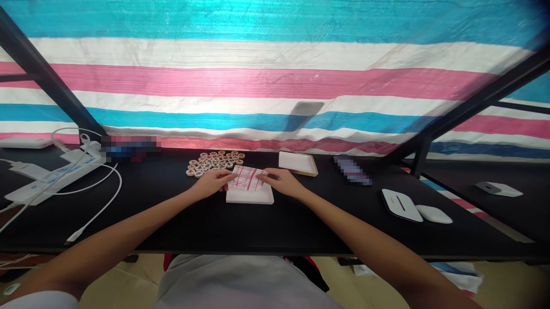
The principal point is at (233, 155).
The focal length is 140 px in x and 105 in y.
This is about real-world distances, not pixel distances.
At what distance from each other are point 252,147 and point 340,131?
301 mm

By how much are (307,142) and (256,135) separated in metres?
0.196

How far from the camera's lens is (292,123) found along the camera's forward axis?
0.401 meters

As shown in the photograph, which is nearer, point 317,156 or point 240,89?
point 240,89

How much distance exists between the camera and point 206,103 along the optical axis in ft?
1.156

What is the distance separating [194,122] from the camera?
0.421m

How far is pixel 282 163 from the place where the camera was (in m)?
0.457

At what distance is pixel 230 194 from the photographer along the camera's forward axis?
1.103 feet

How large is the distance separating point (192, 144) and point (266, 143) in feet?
0.938

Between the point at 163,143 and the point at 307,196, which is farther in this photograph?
the point at 163,143

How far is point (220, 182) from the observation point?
12.32 inches

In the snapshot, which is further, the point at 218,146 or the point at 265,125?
the point at 218,146

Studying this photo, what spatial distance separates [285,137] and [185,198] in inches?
15.30

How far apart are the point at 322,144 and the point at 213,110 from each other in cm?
44.1

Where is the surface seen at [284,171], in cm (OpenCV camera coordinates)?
(12.4, 5.2, 33.0)

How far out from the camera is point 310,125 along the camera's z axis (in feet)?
1.457

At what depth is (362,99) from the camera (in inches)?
14.31

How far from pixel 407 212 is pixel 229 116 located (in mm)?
571

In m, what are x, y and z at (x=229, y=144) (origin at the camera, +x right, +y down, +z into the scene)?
(-0.017, -0.055, 0.531)

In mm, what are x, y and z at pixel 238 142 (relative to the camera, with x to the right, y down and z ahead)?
(19, -62, 508)

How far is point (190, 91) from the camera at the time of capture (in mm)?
331

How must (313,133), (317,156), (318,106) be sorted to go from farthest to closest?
1. (317,156)
2. (313,133)
3. (318,106)

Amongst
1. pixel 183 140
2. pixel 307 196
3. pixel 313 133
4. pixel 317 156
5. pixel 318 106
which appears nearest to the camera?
pixel 307 196
